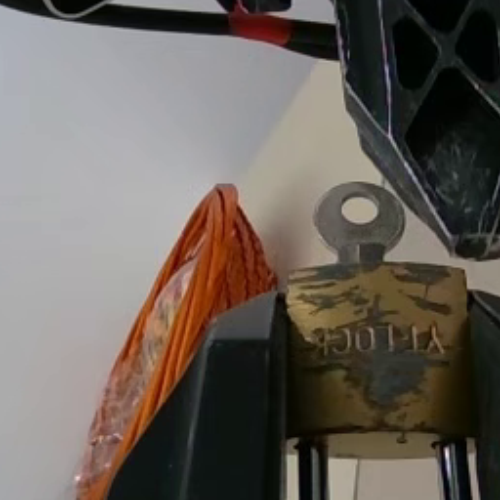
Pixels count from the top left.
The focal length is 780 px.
Question: Suppose a half-photo thumbnail must include the key at x=358, y=221. Which half, right or left, should it show?
Answer: Right

Question: Counting pixel columns from the left edge, does the brass padlock come after the middle column?
Answer: Yes

Question: If you crop this photo from the bottom edge upward, is the brass padlock the last of the two to be cut away, compared with the key at x=358, y=221?
Answer: No

Question: Would the brass padlock have a bigger row number than the key at x=358, y=221 in an image array where row 0 is the top?
Answer: Yes

